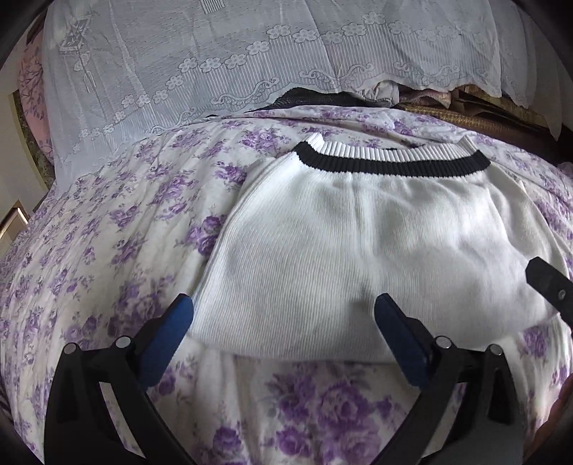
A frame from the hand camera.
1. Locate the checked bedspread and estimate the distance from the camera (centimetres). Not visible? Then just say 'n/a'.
n/a
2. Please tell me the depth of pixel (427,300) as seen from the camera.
11 centimetres
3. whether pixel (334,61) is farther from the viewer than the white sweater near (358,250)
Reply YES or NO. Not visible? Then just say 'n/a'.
YES
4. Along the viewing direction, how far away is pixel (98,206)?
29 centimetres
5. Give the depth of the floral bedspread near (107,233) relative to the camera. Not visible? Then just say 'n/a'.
20 centimetres
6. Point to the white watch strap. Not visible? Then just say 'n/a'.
n/a
